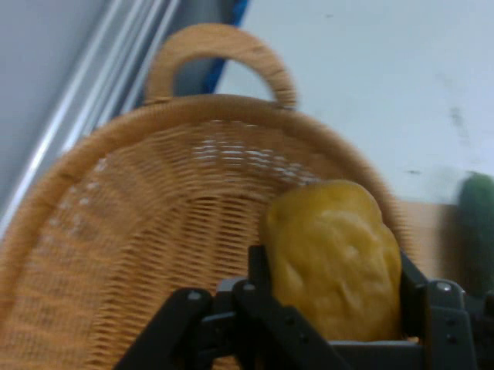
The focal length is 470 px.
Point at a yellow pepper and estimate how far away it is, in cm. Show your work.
Pixel: (332, 250)
Endpoints: (271, 276), (399, 253)
Span in pixels = sqrt((399 - 271)^2 + (276 - 253)^2) = 130 px
True span: about 4.3 cm
Depth = focal length * true span / span in pixels = 470 * 4.3 / 130 = 15.5 cm
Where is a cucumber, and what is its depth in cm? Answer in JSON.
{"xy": [475, 206], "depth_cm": 31.8}
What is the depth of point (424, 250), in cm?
33.0
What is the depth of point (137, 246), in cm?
35.2
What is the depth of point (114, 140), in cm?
32.7
